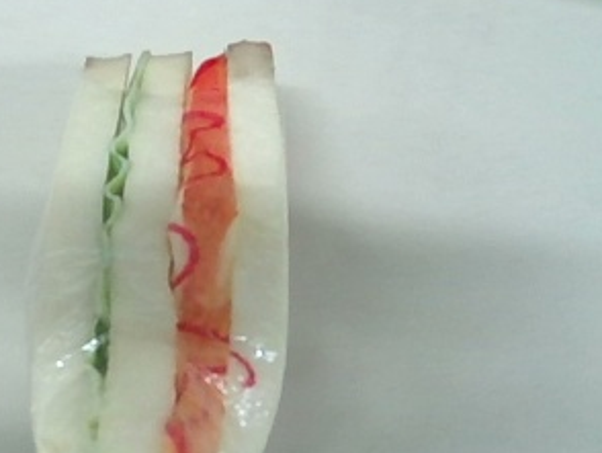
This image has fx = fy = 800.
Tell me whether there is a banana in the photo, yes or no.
No, there is no banana in the photo.
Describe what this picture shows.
A wrapped sandwich of white bread with green and red-orange fillings is seen against a plain pale grey surface.
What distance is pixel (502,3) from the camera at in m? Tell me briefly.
Somewhere near 0.244 meters.
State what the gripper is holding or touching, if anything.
No gripper is visible, so nothing can be seen being held or touched.
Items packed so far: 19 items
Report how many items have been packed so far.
19 items
